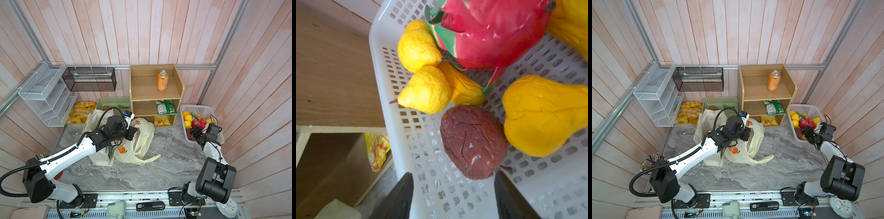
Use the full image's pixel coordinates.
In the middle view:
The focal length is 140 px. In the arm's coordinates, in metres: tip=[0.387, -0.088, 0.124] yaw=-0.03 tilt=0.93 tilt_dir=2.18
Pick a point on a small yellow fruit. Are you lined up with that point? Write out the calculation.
Small yellow fruit: at (424, 90)
Where the gripper would land if lowered straight down: (479, 168)
Offset right in the image ≈ -0.049 m
Offset up in the image ≈ 0.072 m
Image right, in the arm's axes = (cos(yaw), sin(yaw)) = (cos(-0.03), sin(-0.03)) = (1.000, -0.030)
Image up, in the arm's axes = (-sin(yaw), cos(yaw)) = (0.030, 1.000)
Move = offset right × image right + offset up × image up = -0.049 × (1.000, -0.030) + 0.072 × (0.030, 1.000) = (-0.047, 0.073) m
Goal = tip + move = (0.387, -0.088) + (-0.047, 0.073) = (0.340, -0.015) m
Length of the move = √((-0.047)² + 0.073²) = 0.087 m
Lined up (within 0.02 m)? 0.087 ≥ 0.02, so no
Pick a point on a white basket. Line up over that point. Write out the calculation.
White basket: at (377, 62)
Where the gripper would land if lowered straight down: (479, 168)
Offset right in the image ≈ -0.142 m
Offset up in the image ≈ 0.126 m
Image right, in the arm's axes = (cos(yaw), sin(yaw)) = (cos(-0.03), sin(-0.03)) = (1.000, -0.030)
Image up, in the arm's axes = (-sin(yaw), cos(yaw)) = (0.030, 1.000)
Move = offset right × image right + offset up × image up = -0.142 × (1.000, -0.030) + 0.126 × (0.030, 1.000) = (-0.138, 0.130) m
Goal = tip + move = (0.387, -0.088) + (-0.138, 0.130) = (0.249, 0.042) m
Length of the move = √((-0.138)² + 0.130²) = 0.190 m
Already lined up (within 0.02 m)? 0.190 ≥ 0.02, so no
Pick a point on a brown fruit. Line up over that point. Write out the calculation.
Brown fruit: at (473, 141)
Where the gripper would land if lowered straight down: (479, 168)
Offset right in the image ≈ -0.003 m
Offset up in the image ≈ 0.022 m
Image right, in the arm's axes = (cos(yaw), sin(yaw)) = (cos(-0.03), sin(-0.03)) = (1.000, -0.030)
Image up, in the arm's axes = (-sin(yaw), cos(yaw)) = (0.030, 1.000)
Move = offset right × image right + offset up × image up = -0.003 × (1.000, -0.030) + 0.022 × (0.030, 1.000) = (-0.002, 0.022) m
Goal = tip + move = (0.387, -0.088) + (-0.002, 0.022) = (0.385, -0.066) m
Length of the move = √((-0.002)² + 0.022²) = 0.022 m
Already lined up (within 0.02 m)? 0.022 ≥ 0.02, so no
